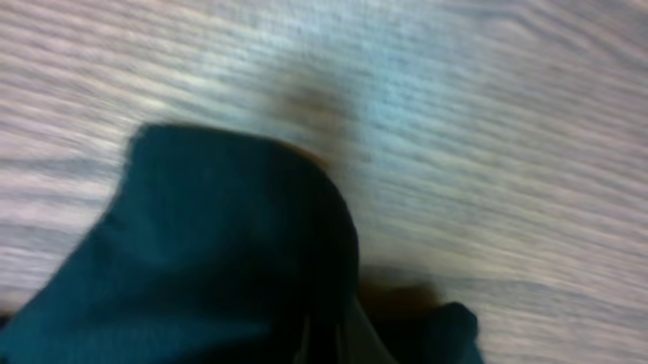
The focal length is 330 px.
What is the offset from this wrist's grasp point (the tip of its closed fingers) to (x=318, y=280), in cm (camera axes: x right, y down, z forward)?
(-0.1, 0.0, 2.0)

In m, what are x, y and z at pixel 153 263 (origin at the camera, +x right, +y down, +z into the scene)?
(-0.058, 0.028, 0.112)

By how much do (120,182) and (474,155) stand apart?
120mm

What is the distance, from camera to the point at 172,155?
108 mm

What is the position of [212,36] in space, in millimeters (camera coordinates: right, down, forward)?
(-35, -46, 105)

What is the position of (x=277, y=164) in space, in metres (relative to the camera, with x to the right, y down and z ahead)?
(-0.014, -0.005, 0.109)

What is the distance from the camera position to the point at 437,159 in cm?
11.2

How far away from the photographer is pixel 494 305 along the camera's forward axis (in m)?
0.120

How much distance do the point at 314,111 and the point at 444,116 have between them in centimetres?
4.4

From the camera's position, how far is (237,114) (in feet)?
0.355

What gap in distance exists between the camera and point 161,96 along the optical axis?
10.7 cm

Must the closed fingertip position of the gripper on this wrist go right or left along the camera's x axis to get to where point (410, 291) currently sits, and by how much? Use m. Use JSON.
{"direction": "right", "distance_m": 0.032}

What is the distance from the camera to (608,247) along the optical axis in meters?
0.118

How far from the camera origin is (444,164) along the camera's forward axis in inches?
4.41

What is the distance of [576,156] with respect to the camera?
113 mm

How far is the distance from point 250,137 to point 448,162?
0.221ft

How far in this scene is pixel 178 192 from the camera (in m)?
0.109

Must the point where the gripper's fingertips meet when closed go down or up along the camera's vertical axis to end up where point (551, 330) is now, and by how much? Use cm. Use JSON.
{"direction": "down", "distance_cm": 2.1}

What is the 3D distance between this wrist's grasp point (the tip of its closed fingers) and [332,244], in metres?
0.023

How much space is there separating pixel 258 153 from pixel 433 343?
89 millimetres

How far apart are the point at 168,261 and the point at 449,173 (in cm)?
10.1

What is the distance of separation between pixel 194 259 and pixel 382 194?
0.224 ft
